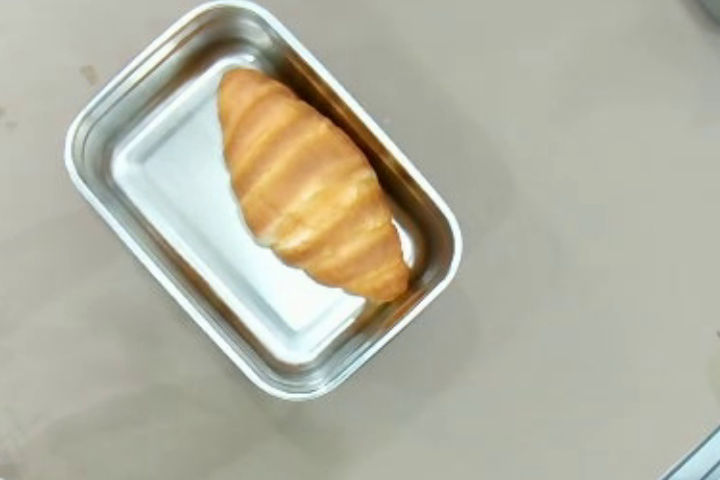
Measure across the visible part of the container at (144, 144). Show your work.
Real size ≈ 13.0 cm
Opposite edges: (165, 288), (361, 108)
Apparent size = √((361 - 165)² + (288 - 108)²) = 266 px
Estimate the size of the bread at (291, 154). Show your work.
Real size ≈ 12.7 cm
Opposite edges: (255, 72), (352, 292)
Apparent size = √((352 - 255)² + (292 - 72)²) = 240 px
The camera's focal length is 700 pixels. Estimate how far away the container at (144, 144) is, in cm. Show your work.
Distance from the camera = focal length · real size / apparent size = 700 · 13.0 / 266 = 34.2 cm
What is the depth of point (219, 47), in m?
0.355
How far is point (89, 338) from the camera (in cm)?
38.9
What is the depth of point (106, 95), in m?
0.325
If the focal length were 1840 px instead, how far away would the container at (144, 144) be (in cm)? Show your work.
Distance from the camera = focal length · real size / apparent size = 1840 · 13.0 / 266 = 89.9 cm
